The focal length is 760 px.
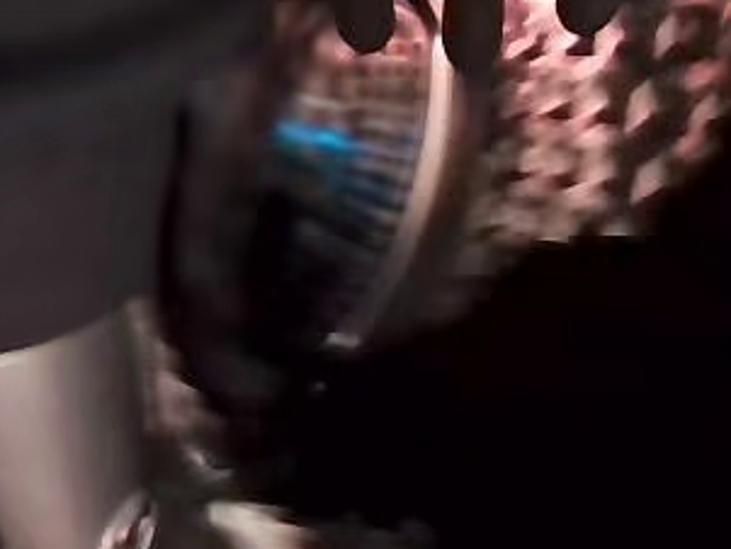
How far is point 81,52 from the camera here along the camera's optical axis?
0.056 meters

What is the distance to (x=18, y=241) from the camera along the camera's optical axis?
6.5 cm

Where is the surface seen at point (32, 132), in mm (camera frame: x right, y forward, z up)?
(-25, 58, 11)

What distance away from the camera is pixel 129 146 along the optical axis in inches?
2.54

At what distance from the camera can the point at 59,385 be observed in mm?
76

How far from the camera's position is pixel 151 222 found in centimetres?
7.1

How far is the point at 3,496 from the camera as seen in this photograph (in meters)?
0.081

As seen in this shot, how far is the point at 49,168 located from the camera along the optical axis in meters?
0.062

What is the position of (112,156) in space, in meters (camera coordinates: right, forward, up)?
(-0.021, 0.064, 0.010)

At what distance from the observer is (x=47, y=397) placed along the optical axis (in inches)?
3.01

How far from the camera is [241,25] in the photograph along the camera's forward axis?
0.210 ft

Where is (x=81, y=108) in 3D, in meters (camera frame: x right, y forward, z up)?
(-0.022, 0.059, 0.013)
